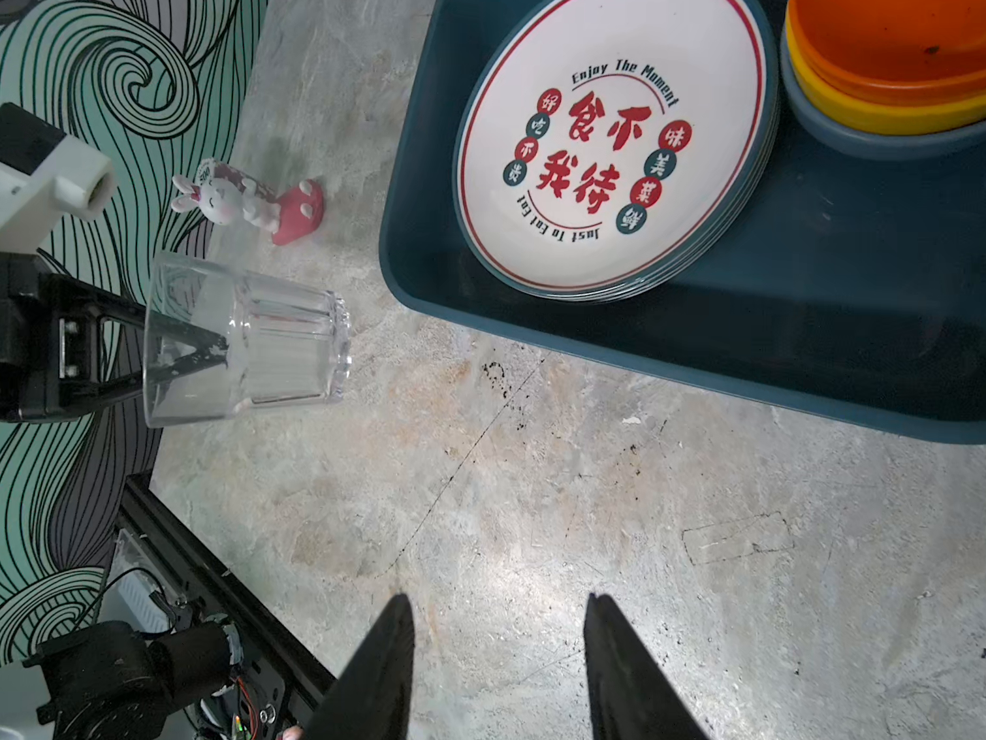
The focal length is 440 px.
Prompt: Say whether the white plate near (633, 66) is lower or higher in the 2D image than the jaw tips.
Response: Higher.

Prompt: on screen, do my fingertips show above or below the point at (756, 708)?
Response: Above.

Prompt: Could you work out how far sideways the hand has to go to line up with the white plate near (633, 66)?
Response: 8.9 cm to the right.

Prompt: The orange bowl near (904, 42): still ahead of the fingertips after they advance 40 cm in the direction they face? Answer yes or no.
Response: No.

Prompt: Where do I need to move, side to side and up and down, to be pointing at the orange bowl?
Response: 18.6 cm to the right / 12.1 cm up.

